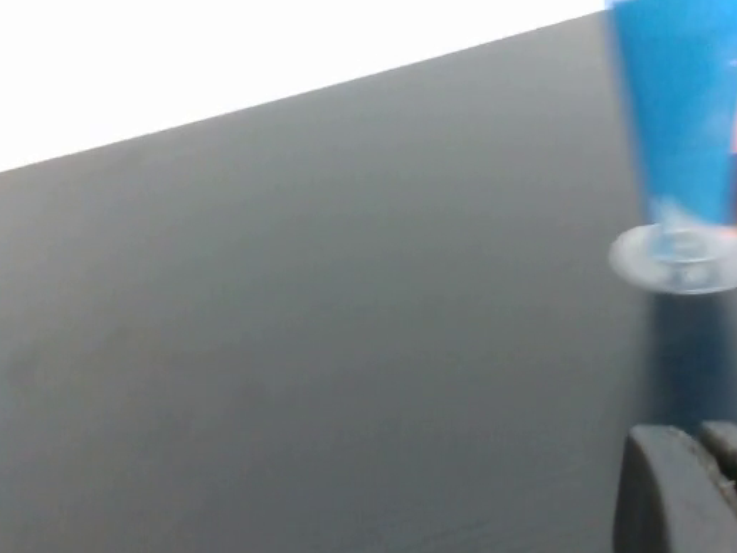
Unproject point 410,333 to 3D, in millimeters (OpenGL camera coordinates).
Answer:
(16, -22, -330)

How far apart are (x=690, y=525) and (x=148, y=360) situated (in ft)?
0.919

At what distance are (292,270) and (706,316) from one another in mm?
171

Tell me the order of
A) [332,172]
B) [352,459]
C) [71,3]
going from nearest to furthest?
[352,459], [332,172], [71,3]

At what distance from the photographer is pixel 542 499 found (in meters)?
0.249

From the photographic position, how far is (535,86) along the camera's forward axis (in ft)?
1.739

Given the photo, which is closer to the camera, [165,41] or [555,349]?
[555,349]

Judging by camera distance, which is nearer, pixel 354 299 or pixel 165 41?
pixel 354 299

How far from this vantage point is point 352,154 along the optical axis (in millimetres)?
488

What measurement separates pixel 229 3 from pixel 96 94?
10.5 centimetres

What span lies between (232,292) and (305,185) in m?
0.104

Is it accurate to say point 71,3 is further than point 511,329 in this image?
Yes

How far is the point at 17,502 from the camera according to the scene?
282 millimetres

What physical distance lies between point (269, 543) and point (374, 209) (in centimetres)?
20.7

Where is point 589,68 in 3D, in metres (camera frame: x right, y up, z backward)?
(0.137, 0.129, -0.541)

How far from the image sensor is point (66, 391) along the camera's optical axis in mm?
332

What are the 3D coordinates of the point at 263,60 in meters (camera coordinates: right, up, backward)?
(-0.070, 0.145, -0.579)

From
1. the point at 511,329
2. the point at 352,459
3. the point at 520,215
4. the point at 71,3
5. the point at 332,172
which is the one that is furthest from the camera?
the point at 71,3

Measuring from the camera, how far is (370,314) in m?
0.345

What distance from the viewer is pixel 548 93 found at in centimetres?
51.7

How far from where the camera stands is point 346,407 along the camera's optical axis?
0.978 ft

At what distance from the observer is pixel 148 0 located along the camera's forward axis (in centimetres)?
54.3

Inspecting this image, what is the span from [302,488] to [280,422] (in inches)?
1.32
